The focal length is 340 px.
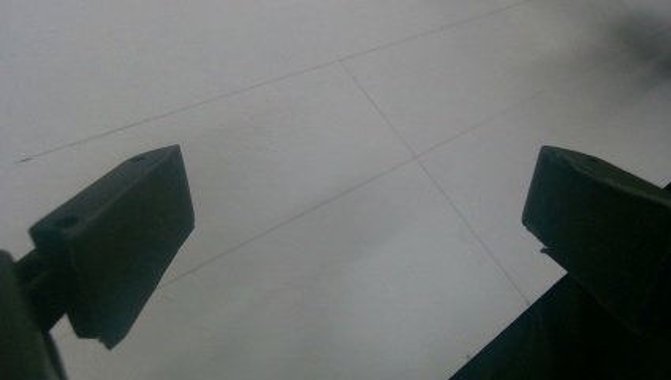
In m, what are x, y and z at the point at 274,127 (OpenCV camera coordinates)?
(-0.038, -0.039, 0.213)

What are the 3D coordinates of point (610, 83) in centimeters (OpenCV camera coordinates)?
(24.4, -9.5, 30.3)

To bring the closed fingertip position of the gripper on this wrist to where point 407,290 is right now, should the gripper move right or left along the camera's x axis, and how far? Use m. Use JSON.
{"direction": "right", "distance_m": 0.033}

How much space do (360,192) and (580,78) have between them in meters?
0.24

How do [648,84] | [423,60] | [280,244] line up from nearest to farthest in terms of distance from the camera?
[280,244]
[423,60]
[648,84]

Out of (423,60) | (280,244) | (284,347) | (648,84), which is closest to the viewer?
(284,347)

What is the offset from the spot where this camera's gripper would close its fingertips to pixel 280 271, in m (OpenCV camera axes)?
(-0.032, 0.046, 0.066)

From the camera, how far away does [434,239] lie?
0.653 feet

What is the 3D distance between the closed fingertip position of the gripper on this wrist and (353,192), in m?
0.10

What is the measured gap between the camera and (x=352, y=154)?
215mm

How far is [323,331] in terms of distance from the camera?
0.17 meters

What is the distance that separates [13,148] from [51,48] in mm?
72

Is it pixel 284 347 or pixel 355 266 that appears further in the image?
pixel 355 266

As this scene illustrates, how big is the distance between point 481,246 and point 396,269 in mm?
58

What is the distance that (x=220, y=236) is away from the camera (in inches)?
6.93

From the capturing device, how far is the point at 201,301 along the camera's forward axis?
0.16 m

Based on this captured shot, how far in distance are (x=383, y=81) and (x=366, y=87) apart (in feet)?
0.05

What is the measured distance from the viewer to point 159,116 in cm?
20.1

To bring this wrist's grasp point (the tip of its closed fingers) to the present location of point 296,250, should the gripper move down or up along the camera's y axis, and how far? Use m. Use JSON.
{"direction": "down", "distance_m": 0.036}

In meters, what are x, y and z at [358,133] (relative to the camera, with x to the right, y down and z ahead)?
(0.015, -0.037, 0.223)

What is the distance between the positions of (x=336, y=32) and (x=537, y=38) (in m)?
0.19

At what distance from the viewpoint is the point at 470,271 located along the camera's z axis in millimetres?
195

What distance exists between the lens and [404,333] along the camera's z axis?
0.563ft

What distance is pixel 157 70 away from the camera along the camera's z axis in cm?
21.6

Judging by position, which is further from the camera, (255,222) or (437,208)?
(437,208)

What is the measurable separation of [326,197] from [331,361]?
0.09 metres
